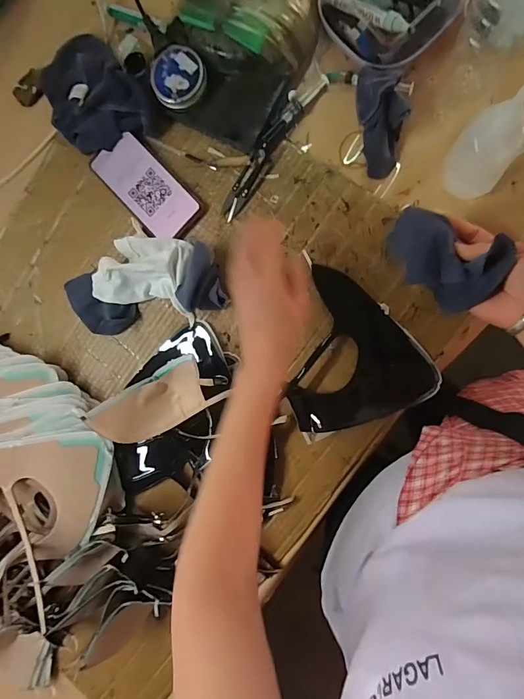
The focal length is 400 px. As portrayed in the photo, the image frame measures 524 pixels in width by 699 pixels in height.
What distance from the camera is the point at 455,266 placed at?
1.322 feet

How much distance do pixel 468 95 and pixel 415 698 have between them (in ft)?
1.87

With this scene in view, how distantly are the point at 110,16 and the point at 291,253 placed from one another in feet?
1.33

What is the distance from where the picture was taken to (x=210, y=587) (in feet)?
1.04

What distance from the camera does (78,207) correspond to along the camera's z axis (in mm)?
560

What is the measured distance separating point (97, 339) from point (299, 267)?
30.0 centimetres

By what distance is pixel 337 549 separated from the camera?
42.9 centimetres

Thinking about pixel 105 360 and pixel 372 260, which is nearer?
pixel 372 260

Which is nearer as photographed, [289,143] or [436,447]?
[436,447]

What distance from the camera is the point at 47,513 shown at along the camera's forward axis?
54.5 centimetres

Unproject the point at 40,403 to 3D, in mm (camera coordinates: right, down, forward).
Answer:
(-294, 72, 529)

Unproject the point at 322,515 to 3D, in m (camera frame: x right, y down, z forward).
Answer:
(0.079, 0.215, 0.516)

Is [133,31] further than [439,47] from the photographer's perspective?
Yes

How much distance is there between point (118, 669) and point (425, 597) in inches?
22.73

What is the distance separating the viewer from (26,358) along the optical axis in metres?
0.54

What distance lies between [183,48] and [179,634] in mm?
612

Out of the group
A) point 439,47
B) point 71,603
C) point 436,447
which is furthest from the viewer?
point 71,603

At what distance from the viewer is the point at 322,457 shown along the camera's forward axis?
0.51 m

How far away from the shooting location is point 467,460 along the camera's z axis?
377mm

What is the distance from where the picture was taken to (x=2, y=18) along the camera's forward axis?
582 millimetres

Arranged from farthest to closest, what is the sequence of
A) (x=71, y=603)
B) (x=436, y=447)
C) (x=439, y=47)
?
(x=71, y=603) → (x=439, y=47) → (x=436, y=447)

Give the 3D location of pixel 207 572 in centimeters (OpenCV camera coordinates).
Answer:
(-4.4, 18.1, 32.2)

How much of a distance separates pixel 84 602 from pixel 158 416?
0.839 ft
